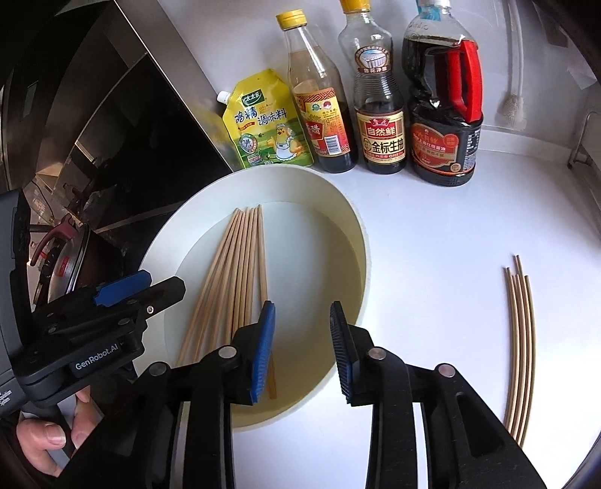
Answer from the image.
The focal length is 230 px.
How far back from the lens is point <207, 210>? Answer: The depth is 310 mm.
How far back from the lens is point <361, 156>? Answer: The depth is 336 mm.
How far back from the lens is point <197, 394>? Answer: The depth is 56 mm.
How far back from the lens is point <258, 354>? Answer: The depth is 80 mm.
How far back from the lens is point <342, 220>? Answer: The depth is 234 mm.
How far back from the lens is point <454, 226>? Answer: The depth is 233 mm.
